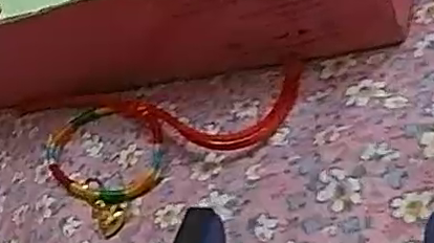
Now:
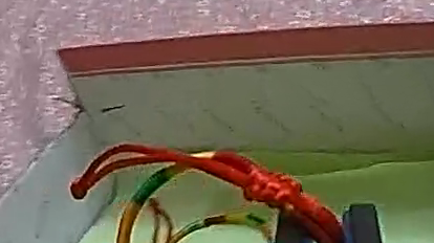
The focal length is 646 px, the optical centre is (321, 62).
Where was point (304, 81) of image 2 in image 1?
out of view
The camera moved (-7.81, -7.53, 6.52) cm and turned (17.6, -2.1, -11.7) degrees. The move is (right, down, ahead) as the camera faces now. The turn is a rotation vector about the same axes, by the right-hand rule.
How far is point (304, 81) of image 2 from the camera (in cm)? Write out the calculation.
Same point in image 1: out of view, so can't triangulate
Estimated depth ≈ 26.8 cm
